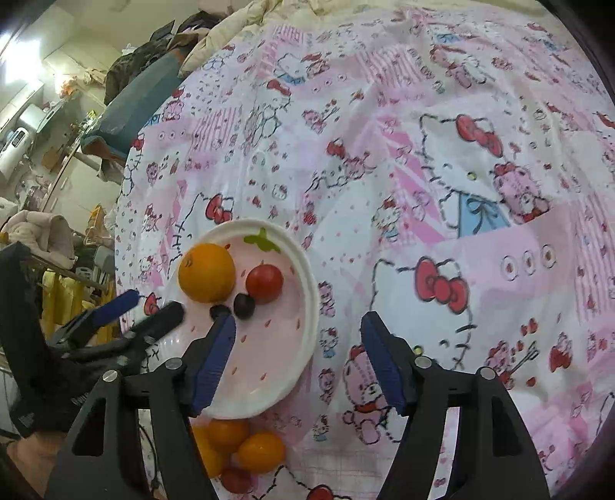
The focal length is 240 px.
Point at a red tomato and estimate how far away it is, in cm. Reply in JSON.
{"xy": [265, 280], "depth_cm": 20.5}
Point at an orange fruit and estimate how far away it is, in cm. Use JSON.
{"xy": [206, 275], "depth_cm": 21.1}
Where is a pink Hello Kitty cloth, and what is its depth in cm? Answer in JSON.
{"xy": [434, 157], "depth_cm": 18.0}
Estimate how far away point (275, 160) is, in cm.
25.3
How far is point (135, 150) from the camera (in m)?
0.355
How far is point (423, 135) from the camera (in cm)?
19.0
